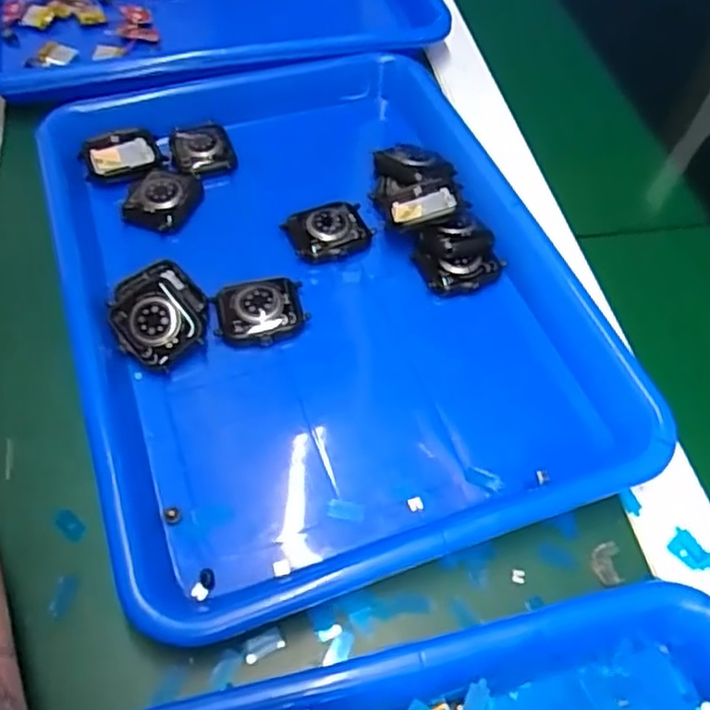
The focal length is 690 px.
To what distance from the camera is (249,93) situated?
17.83 inches

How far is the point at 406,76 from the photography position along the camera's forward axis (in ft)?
1.536

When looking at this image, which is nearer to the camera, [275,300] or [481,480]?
[481,480]

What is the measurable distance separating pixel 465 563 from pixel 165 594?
0.417ft

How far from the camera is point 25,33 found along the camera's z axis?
1.660 ft

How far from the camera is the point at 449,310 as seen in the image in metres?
0.380

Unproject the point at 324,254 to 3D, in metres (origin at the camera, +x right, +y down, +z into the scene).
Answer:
(-0.018, -0.057, 0.389)

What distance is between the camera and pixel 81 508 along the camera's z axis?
1.016 ft

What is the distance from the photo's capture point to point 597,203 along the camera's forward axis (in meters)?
1.144

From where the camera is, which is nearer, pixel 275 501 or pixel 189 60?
pixel 275 501

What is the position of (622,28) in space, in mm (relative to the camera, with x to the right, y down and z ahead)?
(335, -409, 860)

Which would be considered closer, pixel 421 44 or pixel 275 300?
pixel 275 300

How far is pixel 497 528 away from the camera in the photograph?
28.2 centimetres

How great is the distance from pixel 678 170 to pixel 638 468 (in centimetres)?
74.9

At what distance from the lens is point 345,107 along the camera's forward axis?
47.1 cm

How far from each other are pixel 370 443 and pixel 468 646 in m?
0.106

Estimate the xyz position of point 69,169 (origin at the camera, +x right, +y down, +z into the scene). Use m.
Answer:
(-0.173, -0.112, 0.417)

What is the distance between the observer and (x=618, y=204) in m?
1.123

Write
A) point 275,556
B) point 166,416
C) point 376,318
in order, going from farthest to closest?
point 376,318, point 166,416, point 275,556

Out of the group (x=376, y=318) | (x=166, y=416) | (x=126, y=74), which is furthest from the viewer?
(x=126, y=74)

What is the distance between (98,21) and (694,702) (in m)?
0.560

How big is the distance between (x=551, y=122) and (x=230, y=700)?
978 mm

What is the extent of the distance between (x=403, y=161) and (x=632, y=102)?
2.343 feet
